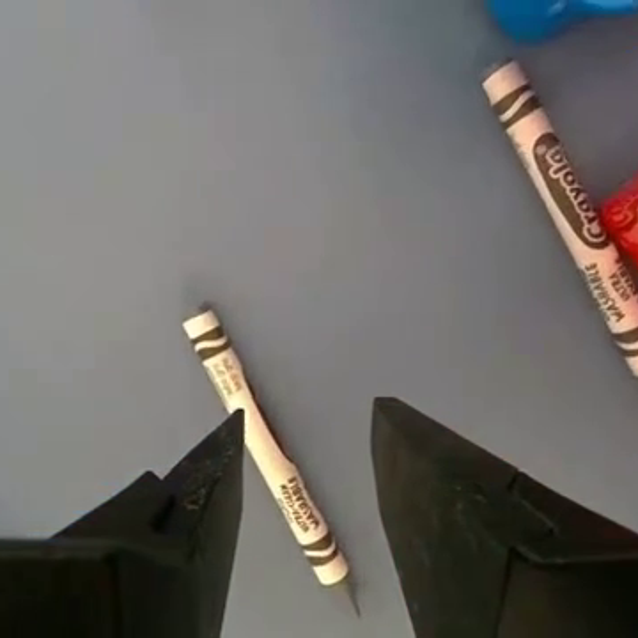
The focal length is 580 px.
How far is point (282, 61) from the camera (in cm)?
14.3
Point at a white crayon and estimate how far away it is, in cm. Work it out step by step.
Pixel: (210, 339)
Endpoints: (196, 316), (338, 582)
Apparent size = √((338 − 196)² + (582 − 316)²) = 302 px
True size ≈ 8.0 cm
Depth = focal length × true size ÷ apparent size = 580 × 8.0 ÷ 302 = 15.4 cm
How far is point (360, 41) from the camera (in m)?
0.139
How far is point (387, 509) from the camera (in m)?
0.093
